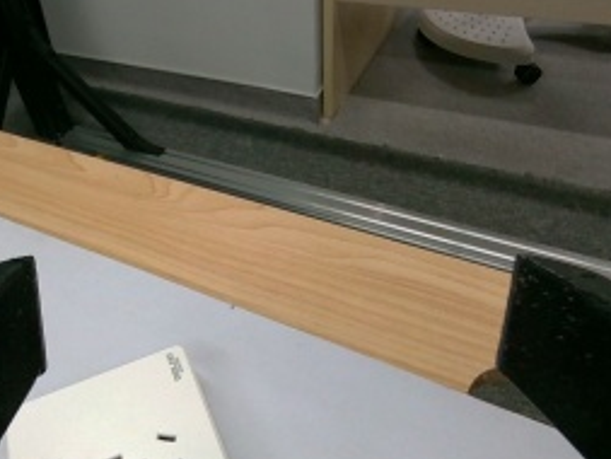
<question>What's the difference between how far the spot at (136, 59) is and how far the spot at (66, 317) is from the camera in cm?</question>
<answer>130 cm</answer>
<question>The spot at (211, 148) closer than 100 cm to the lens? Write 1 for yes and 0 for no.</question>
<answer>0</answer>
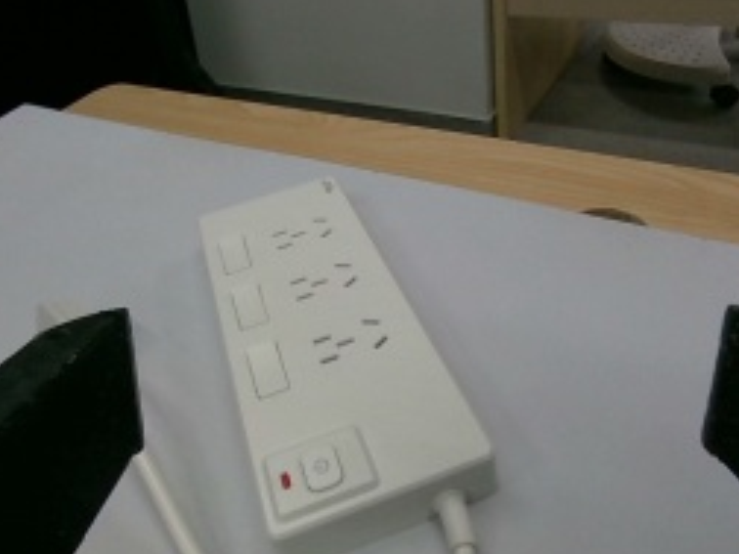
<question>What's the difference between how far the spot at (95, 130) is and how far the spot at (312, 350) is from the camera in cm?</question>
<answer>27 cm</answer>
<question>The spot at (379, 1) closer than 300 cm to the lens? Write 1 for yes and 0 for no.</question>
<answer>1</answer>
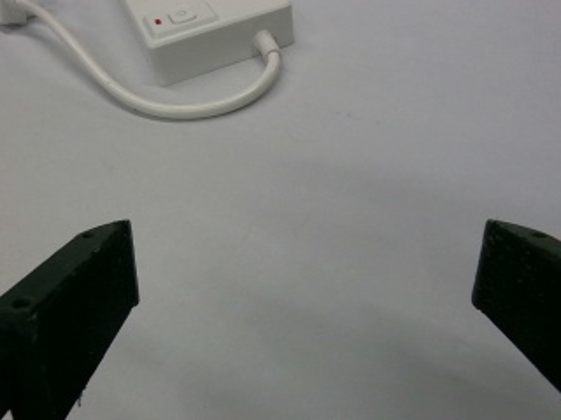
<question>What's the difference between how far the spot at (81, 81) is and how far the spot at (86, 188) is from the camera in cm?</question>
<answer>5 cm</answer>
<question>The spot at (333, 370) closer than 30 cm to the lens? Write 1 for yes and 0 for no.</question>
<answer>1</answer>
